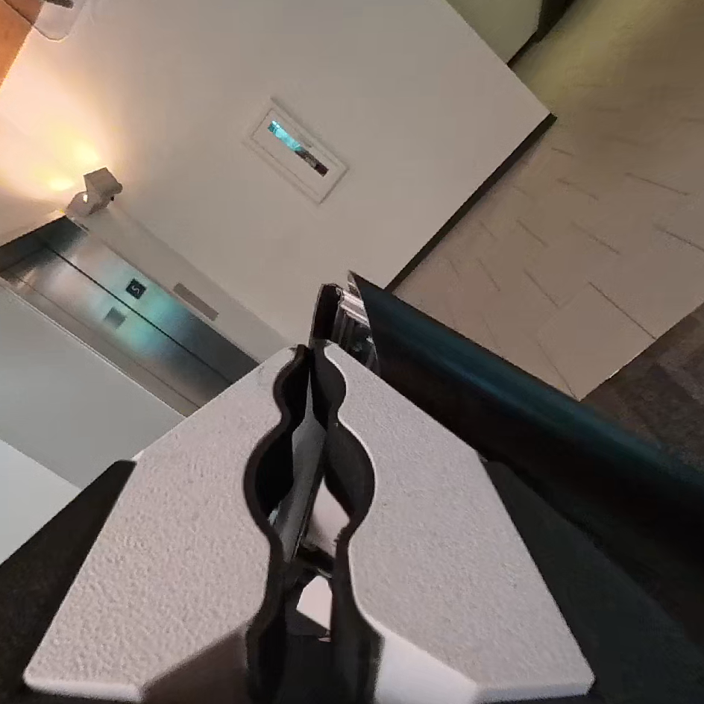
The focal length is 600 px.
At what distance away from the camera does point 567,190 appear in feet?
11.410

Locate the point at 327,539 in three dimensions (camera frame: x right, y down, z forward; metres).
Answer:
(-0.009, 0.064, 0.198)

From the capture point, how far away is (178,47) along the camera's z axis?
4.234 metres

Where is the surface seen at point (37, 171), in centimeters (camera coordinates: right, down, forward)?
(-219.2, -122.9, 413.2)

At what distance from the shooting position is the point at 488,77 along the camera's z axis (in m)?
4.351

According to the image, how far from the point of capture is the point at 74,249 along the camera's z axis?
156.57 inches

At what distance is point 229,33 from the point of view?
420.6 cm

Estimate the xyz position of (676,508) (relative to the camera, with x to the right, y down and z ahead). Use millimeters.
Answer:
(84, 42, 160)

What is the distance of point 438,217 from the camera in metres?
4.711

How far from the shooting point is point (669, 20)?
3970 millimetres

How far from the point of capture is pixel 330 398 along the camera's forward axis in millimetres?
118

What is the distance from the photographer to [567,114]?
4.325m
